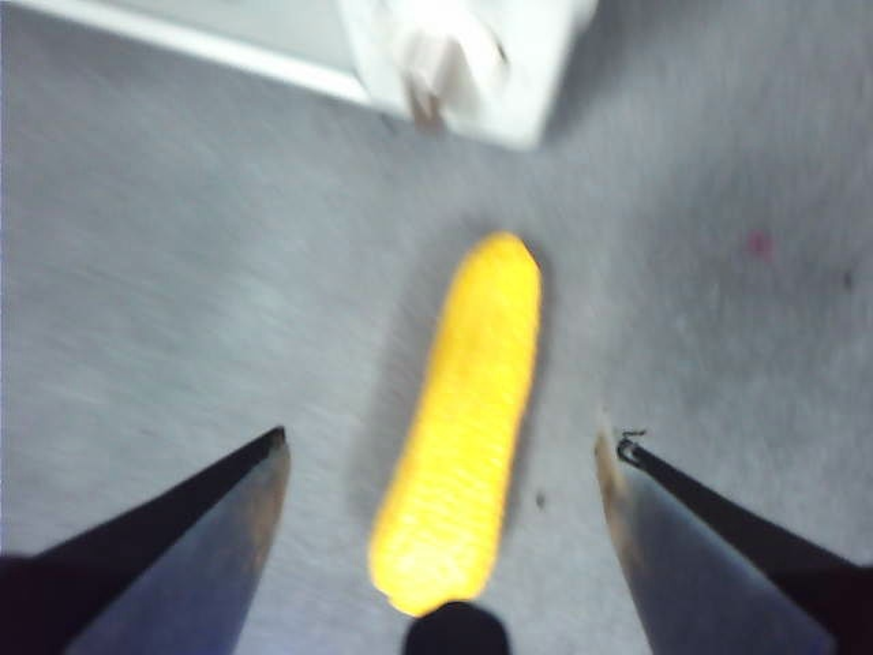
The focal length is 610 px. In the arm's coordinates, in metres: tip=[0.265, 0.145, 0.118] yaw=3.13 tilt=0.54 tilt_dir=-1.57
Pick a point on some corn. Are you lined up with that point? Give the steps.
Corn: at (463, 425)
Where the gripper would land: (447, 440)
Error right in the image ≈ 0.005 m
Error up in the image ≈ 0.005 m
Image right, in the arm's axes = (cos(yaw), sin(yaw)) = (cos(3.13), sin(3.13)) = (-1.000, 0.012)
Image up, in the arm's axes = (-sin(yaw), cos(yaw)) = (-0.012, -1.000)
Move = error right · image right + error up · image up = 0.005 · (-1.000, 0.012) + 0.005 · (-0.012, -1.000) = (-0.005, -0.005) m
New position = tip + move = (0.265, 0.145) + (-0.005, -0.005) = (0.260, 0.140) m
Distance to move = √((-0.005)² + (-0.005)²) = 0.007 m
Lined up (within 0.02 m)? 0.007 < 0.02, so yes
